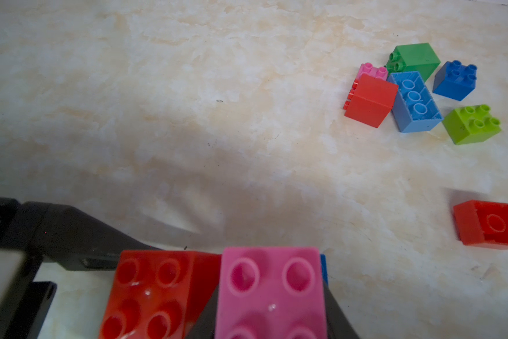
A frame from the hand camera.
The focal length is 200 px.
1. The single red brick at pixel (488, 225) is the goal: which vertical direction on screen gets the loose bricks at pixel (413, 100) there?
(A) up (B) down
B
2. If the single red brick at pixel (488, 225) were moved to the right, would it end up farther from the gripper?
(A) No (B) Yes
B
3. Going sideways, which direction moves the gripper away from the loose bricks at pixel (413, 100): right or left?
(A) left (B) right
A
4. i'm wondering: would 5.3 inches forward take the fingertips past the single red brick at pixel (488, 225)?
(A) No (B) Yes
B
